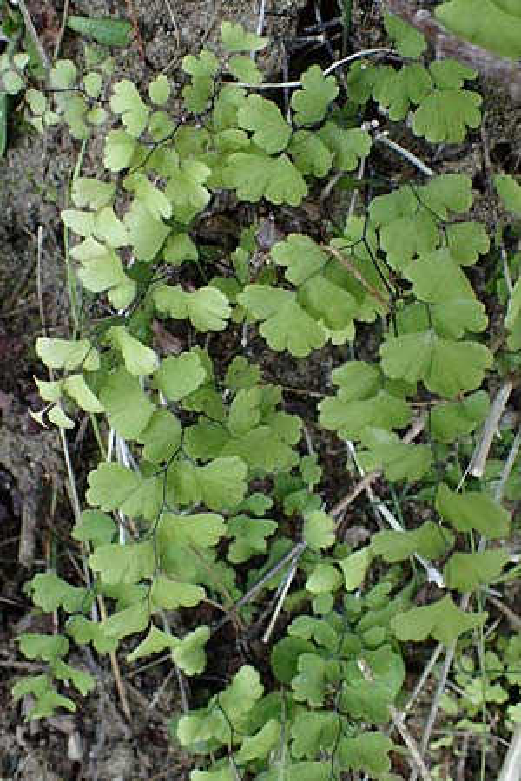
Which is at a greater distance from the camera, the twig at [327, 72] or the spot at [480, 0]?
twig at [327, 72]
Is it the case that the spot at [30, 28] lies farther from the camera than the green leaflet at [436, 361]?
yes
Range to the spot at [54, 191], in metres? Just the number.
0.306
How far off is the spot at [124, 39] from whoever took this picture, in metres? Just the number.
0.289
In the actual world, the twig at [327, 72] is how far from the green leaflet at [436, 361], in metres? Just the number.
0.066
